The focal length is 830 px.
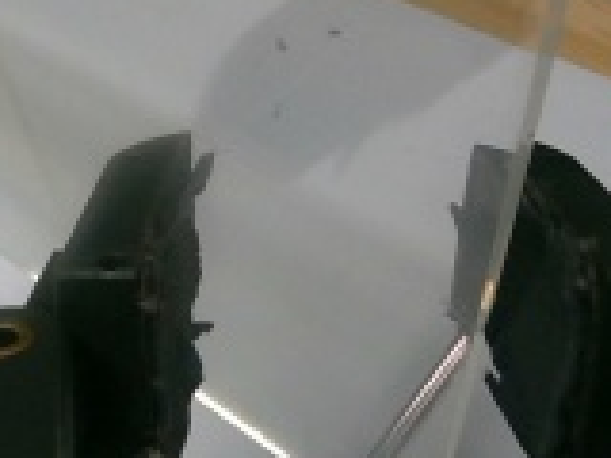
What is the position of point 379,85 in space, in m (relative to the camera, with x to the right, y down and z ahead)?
(0.007, -0.014, 0.079)

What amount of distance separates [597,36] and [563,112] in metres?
0.086

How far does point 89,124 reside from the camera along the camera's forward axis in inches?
5.69

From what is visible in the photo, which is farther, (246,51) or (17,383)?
(246,51)

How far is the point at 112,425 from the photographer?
0.079 meters

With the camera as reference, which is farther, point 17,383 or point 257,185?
point 257,185

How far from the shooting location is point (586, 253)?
7.9 centimetres

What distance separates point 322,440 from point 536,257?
100mm

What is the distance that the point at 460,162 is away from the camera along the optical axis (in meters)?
0.081

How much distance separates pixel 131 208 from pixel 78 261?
0.035 ft

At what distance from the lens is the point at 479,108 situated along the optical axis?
7.6 centimetres

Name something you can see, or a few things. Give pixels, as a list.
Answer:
- small metal fastener [406,421]

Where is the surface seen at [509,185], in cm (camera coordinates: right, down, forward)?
(1.9, -0.4, 8.1)

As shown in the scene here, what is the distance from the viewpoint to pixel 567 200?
3.46 inches

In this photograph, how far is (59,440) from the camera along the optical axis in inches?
2.39

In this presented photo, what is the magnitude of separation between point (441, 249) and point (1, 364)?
4.7 centimetres

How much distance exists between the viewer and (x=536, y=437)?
8.9 cm
